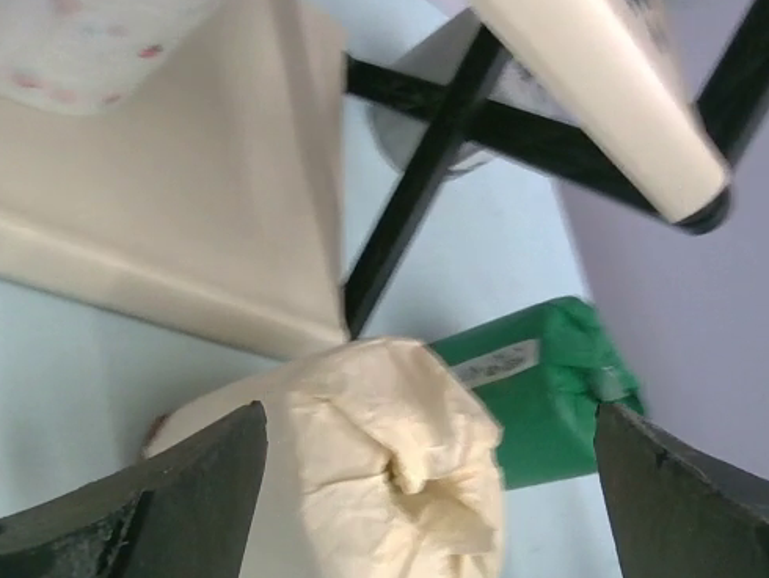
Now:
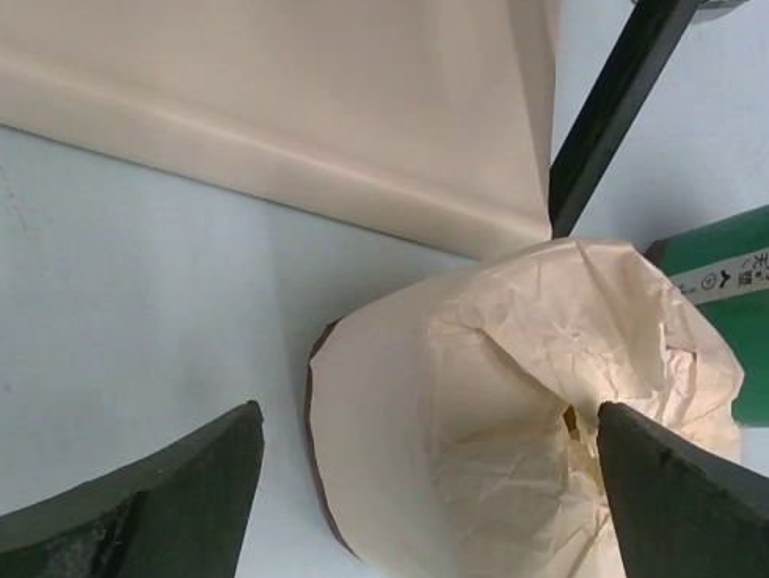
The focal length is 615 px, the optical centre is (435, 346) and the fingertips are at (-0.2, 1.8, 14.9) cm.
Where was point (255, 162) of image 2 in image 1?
[96, 273]
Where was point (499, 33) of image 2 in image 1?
[300, 180]
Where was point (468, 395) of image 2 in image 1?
[323, 448]
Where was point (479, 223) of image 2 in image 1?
[290, 330]
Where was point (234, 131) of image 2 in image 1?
[82, 246]
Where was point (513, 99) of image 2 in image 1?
[310, 231]
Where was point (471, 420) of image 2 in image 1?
[326, 466]
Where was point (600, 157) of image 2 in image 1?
[381, 279]
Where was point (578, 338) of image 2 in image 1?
[393, 405]
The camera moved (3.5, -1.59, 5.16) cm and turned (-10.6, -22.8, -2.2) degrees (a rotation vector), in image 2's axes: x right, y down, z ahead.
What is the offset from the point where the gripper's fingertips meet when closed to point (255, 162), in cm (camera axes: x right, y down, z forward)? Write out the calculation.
Same point in image 1: (96, 273)
Lens distortion: small
Without the rotation = (96, 273) rotated by (10.6, 22.8, 2.2) degrees = (368, 161)
Disparity in x = 368 - 255 = 113 px
Pixels from centre = 368 - 435 = -67 px
Depth = (focal length × move right - pixels from centre × move ahead) / disparity = (615 × 3.5 - (-67) × 5.16) / 113 = (2152.5 - (-345.72)) / 113 = 2498.22 / 113 = 22.1 cm
Right of the camera = (x - centre x) × depth / focal length = (255 - 435) × 22.1 / 615 = -6.5 cm
Down from the camera = (y - centre y) × depth / focal length = (162 - 346) × 22.1 / 615 = -6.6 cm
Offset = (right, down, depth) - fingertips = (-6.5, -6.6, 22.1) - (-0.2, 1.8, 14.9) = (-6.3, -8.4, 7.2) cm
Between the fingers? no
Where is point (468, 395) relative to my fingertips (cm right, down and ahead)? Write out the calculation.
Same point in image 1: (323, 448)
Lens distortion: small
Without the rotation = (323, 448) rotated by (10.6, 22.8, 2.2) degrees = (570, 333)
Disparity in x = 570 - 468 = 102 px
Pixels from centre = 570 - 435 = 135 px
Depth = (focal length × move right - pixels from centre × move ahead) / disparity = (615 × 3.5 - 135 × 5.16) / 102 = (2152.5 - 696.6) / 102 = 1455.9 / 102 = 14.3 cm
Right of the camera = (x - centre x) × depth / focal length = (468 - 435) × 14.3 / 615 = 0.8 cm
Down from the camera = (y - centre y) × depth / focal length = (395 - 346) × 14.3 / 615 = 1.1 cm
Offset = (right, down, depth) - fingertips = (0.8, 1.1, 14.3) - (-0.2, 1.8, 14.9) = (1.0, -0.7, -0.6) cm
Between the fingers? yes
